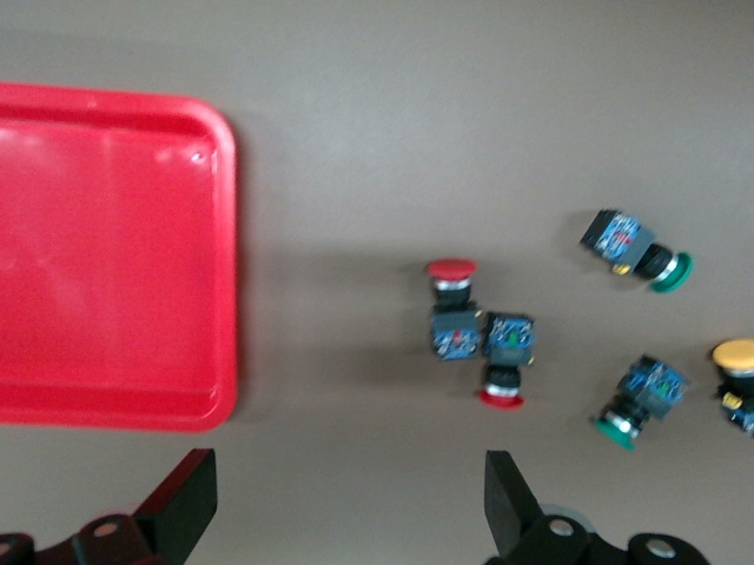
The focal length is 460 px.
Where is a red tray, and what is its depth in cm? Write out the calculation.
Pixel: (119, 179)
Edges: (118, 92), (118, 427)
Span in the image = 427 - 92 = 335 px
Actual span ~ 26.2 cm
Distance = focal length * actual span / span in the image = 460 * 26.2 / 335 = 36.0 cm
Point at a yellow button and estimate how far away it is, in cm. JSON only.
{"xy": [734, 356], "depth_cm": 38.8}
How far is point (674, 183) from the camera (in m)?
0.371
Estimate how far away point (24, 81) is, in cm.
34.6
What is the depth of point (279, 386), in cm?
39.9
